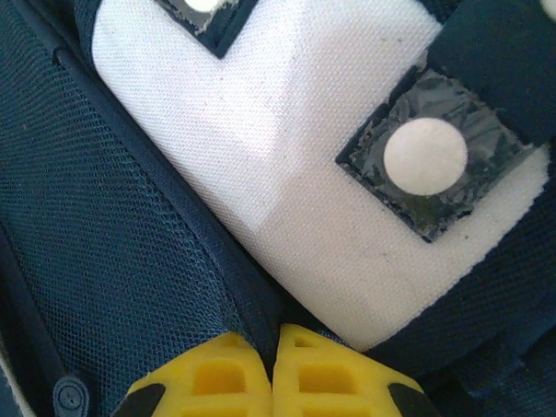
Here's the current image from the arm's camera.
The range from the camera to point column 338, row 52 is 71 mm.
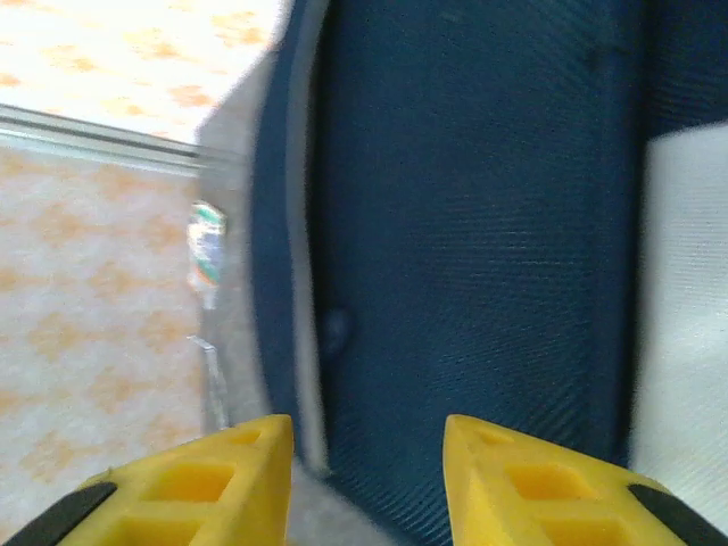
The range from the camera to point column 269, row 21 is 425 mm.
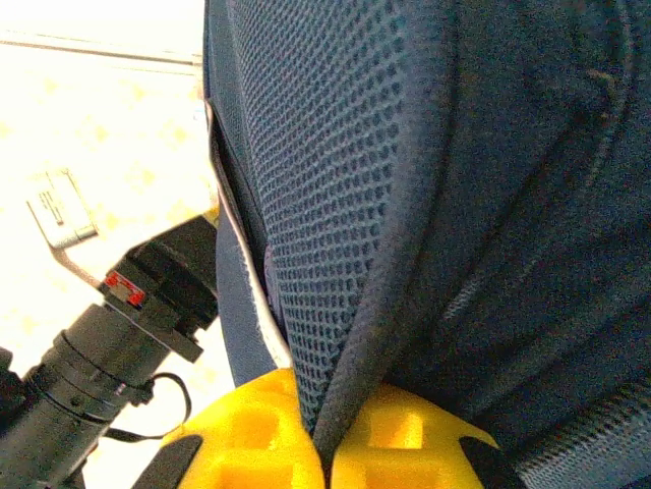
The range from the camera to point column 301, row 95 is 70 mm.
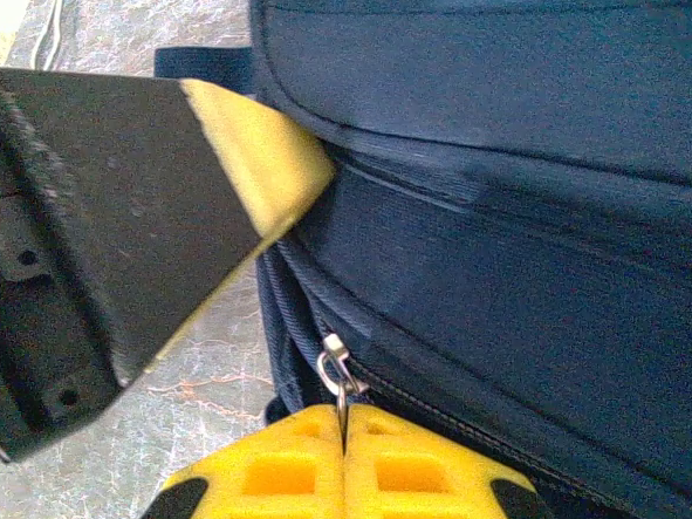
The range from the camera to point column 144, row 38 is 306 mm.
